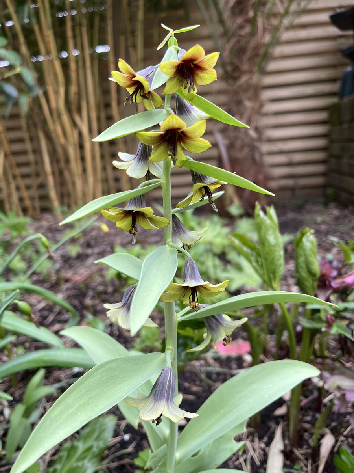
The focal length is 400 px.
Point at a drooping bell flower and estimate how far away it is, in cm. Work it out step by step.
Pixel: (175, 140)
Opposite edges: (141, 141), (206, 140)
Size in the image = √((206 − 141)² + (141 − 140)²) = 65 px
Actual size ≈ 3.2 cm
Distance = focal length × actual size / size in the image = 400 × 3.2 / 65 = 19.7 cm
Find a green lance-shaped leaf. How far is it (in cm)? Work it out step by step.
Pixel: (253, 302)
Opposite edges: (179, 319), (335, 305)
Size in the image = √((335 − 179)² + (319 − 305)²) = 157 px
Actual size ≈ 8.1 cm
Distance = focal length × actual size / size in the image = 400 × 8.1 / 157 = 20.6 cm
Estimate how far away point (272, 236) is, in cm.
30.6
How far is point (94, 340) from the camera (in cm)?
27.5
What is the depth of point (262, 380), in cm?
24.5
